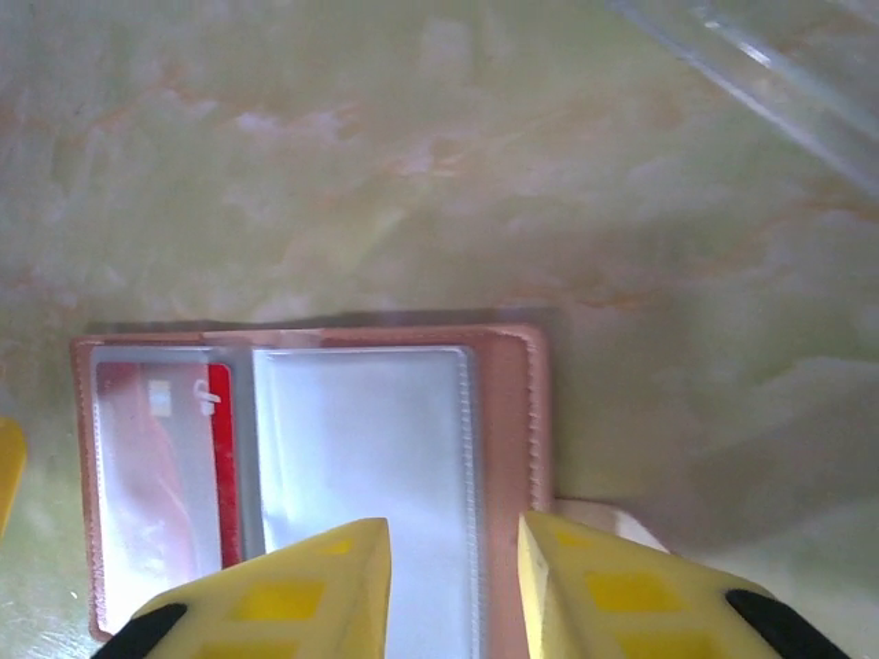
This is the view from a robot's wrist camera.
Q1. To move the red card seen at 217,455 farther from the middle of the picture, which way would it have to go, left or right? Format: JSON
A1. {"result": "left"}

Q2. Are both of these false from the camera's view: 'the red card seen at 217,455 is left of the gripper' and 'the gripper is right of the red card seen at 217,455'? Format: JSON
A2. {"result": "no"}

